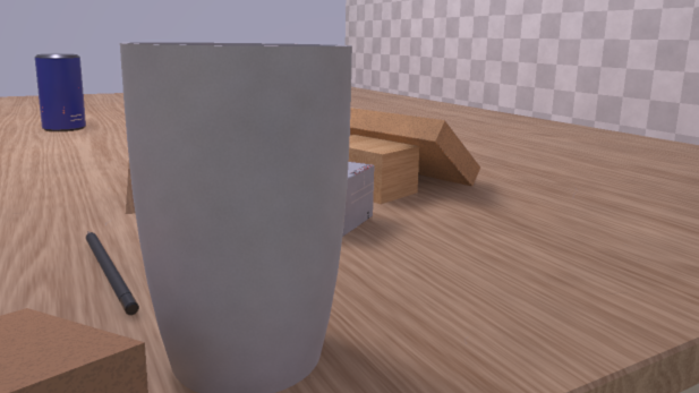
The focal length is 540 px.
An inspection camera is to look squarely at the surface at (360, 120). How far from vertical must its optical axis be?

52 deg.

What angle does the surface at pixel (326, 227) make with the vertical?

4 deg.

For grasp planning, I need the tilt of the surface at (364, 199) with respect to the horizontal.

90 deg.

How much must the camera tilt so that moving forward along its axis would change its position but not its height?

16 deg.

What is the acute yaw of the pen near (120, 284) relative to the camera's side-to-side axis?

56 deg.

